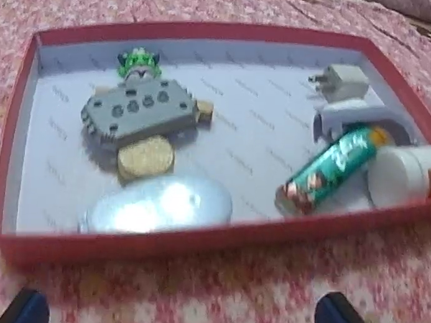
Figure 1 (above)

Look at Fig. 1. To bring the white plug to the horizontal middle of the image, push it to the left.
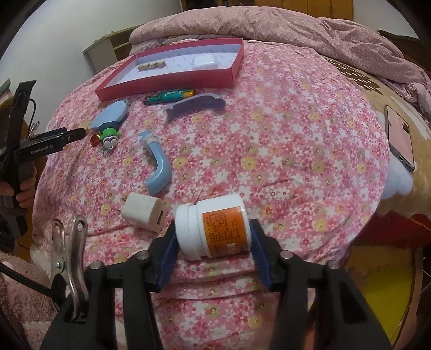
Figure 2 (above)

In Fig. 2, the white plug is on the left.
